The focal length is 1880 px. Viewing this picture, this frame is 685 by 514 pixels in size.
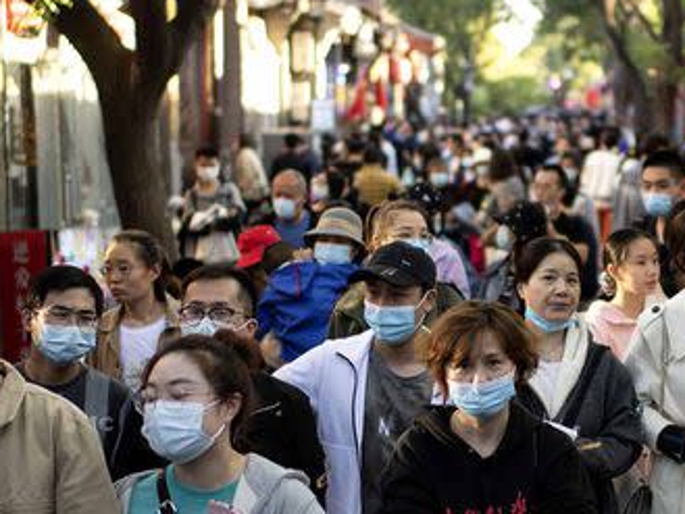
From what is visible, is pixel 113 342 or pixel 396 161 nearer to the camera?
pixel 113 342

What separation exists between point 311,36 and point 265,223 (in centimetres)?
1389

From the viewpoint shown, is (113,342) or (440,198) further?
(440,198)

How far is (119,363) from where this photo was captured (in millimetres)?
7712

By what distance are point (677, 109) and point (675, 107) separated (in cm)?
124

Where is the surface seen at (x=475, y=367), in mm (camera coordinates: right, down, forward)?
(372, 308, 5248)

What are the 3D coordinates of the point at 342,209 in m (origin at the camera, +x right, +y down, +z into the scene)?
(0.00, -0.24, 9.62)

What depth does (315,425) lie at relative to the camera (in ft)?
20.5

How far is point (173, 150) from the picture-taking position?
82.8ft

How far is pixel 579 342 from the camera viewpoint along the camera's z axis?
6.78 meters

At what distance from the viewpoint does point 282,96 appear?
34.7 metres

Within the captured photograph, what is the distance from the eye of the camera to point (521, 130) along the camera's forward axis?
5739 centimetres

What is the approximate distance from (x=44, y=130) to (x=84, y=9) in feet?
20.6

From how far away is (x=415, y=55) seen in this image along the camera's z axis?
4469 centimetres

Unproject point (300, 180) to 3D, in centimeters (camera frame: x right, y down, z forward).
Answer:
(-30, -56, 1375)

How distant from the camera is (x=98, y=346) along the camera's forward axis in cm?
774

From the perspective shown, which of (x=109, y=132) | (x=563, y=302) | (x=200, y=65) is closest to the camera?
(x=563, y=302)

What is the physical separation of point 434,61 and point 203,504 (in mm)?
64686

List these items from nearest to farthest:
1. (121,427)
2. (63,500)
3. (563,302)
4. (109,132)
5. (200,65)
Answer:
(63,500) → (121,427) → (563,302) → (109,132) → (200,65)

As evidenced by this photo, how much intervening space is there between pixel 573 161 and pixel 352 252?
18987mm

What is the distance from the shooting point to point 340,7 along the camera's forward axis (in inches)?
1187

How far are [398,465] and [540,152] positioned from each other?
2923cm

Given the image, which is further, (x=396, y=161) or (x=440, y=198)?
(x=396, y=161)
